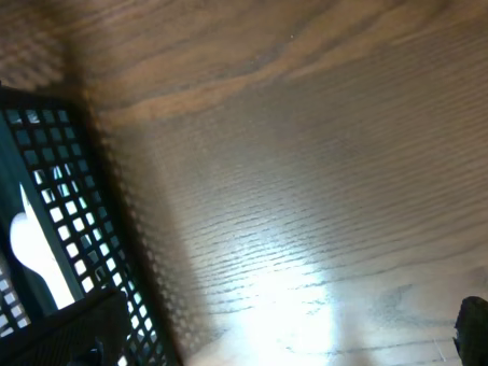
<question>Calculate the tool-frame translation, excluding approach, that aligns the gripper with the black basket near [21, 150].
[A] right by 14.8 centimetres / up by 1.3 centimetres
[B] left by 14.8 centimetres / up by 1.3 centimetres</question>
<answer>B</answer>
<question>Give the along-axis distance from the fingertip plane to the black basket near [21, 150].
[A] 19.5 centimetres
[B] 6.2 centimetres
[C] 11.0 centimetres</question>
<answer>C</answer>
